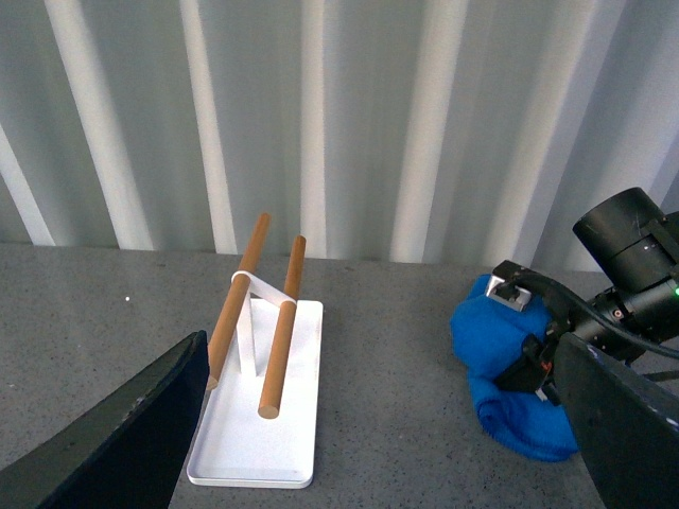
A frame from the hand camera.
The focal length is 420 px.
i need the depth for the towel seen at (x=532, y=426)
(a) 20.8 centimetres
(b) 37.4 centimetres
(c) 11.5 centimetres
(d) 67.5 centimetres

b

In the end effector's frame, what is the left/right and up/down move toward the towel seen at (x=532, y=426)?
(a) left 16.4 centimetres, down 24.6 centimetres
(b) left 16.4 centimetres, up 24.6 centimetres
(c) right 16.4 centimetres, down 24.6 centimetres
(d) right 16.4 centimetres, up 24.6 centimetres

c

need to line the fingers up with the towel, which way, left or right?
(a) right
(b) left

a

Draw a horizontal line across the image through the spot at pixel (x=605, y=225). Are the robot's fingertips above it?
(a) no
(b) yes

a

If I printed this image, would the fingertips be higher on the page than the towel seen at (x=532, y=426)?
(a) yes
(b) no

a

